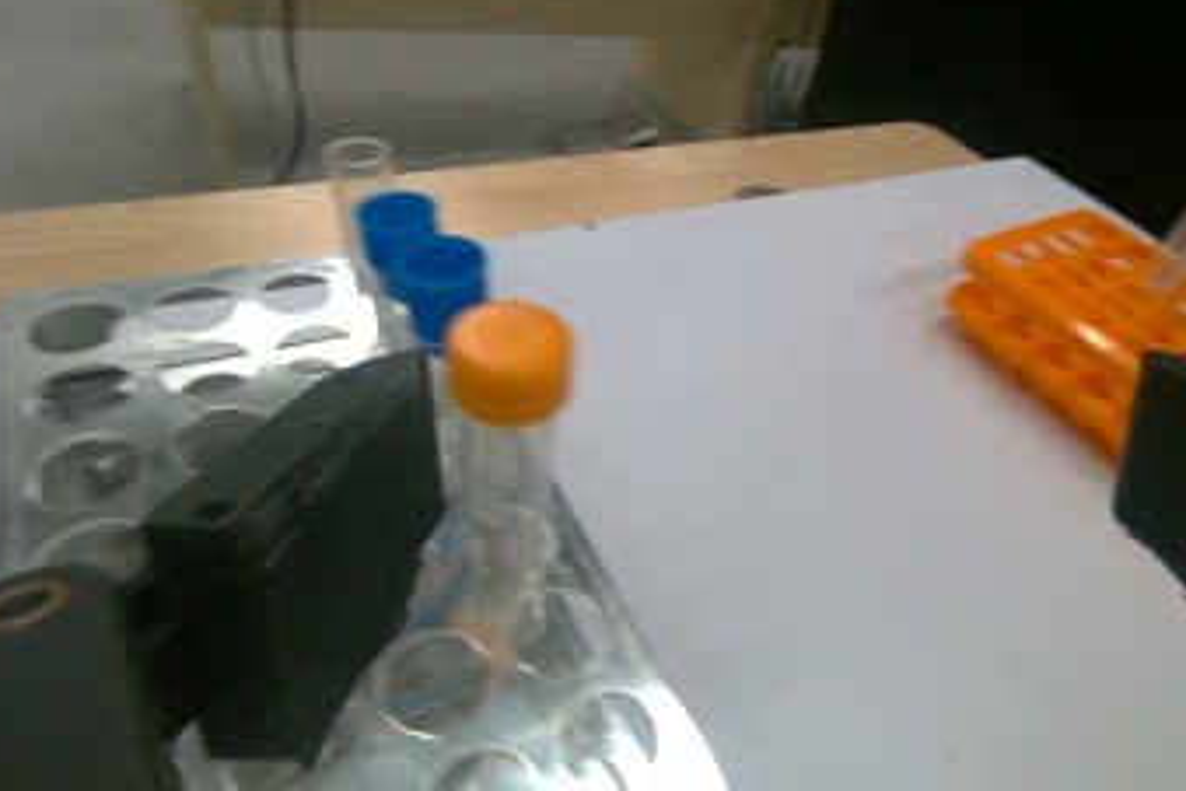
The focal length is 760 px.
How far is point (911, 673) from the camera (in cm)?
24.2
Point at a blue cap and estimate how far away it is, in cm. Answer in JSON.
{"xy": [439, 271], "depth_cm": 14.3}
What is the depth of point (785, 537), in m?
0.272
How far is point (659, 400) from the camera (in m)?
0.309
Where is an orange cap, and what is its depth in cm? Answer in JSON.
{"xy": [512, 344], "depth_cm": 12.3}
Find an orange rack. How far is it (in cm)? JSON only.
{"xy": [1058, 306], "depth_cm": 34.3}
